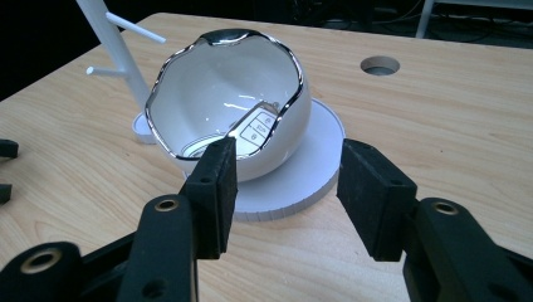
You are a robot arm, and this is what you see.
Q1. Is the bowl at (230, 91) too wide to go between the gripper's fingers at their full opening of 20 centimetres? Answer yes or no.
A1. no

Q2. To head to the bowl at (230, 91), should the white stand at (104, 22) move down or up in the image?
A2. down

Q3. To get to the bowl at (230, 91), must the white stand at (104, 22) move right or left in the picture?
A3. right

